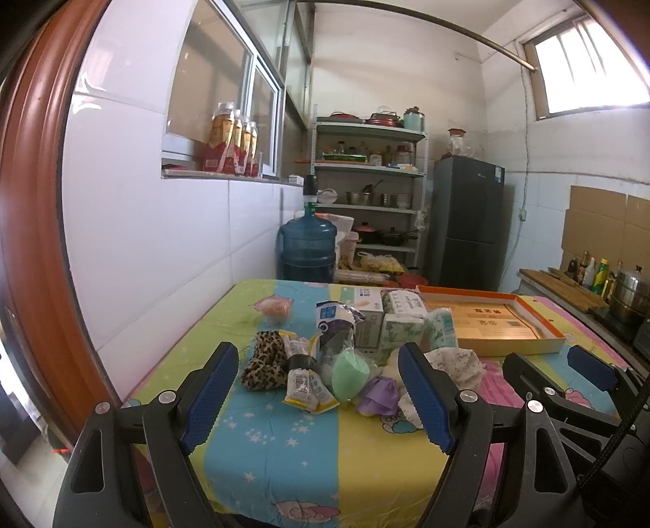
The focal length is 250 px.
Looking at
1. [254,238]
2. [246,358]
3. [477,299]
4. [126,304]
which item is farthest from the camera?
[254,238]

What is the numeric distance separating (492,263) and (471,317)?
6.690 ft

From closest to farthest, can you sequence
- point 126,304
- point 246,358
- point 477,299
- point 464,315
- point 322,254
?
point 126,304
point 246,358
point 464,315
point 477,299
point 322,254

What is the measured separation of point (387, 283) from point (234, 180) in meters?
0.872

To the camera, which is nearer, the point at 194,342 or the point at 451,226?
the point at 194,342

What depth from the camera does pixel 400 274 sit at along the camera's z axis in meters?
1.656

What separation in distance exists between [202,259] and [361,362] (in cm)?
38.0

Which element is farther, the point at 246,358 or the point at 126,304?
the point at 246,358

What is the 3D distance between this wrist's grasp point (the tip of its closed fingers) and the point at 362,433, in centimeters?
16.8

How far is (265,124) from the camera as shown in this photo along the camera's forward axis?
1.115 meters

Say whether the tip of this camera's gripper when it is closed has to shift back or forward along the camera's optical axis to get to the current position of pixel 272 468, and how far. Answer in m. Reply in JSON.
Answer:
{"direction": "forward", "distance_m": 0.050}

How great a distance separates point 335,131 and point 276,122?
108.0cm

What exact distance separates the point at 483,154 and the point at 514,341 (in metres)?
2.788

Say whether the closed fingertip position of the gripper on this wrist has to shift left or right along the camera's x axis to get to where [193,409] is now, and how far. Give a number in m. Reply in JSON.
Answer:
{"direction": "left", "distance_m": 0.043}

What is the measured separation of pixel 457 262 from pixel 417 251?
394 mm

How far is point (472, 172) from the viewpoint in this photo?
1.710 m

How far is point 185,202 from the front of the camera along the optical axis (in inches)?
15.36

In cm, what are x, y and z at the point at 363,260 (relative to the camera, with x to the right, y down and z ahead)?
(28.7, -11.1, 167.0)

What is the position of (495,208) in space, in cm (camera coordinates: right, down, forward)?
(156.1, -61.7, 178.9)

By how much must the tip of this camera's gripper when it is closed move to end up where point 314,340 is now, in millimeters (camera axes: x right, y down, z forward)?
(-8, 50, 198)

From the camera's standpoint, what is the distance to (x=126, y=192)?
0.782 feet

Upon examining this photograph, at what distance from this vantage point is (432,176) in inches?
87.72

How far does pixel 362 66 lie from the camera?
1.935 meters

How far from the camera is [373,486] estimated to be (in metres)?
0.163

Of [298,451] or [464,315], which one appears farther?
[464,315]

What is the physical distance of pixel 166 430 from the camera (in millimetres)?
56

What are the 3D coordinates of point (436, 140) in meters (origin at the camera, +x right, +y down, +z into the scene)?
(1.223, -1.439, 2.149)
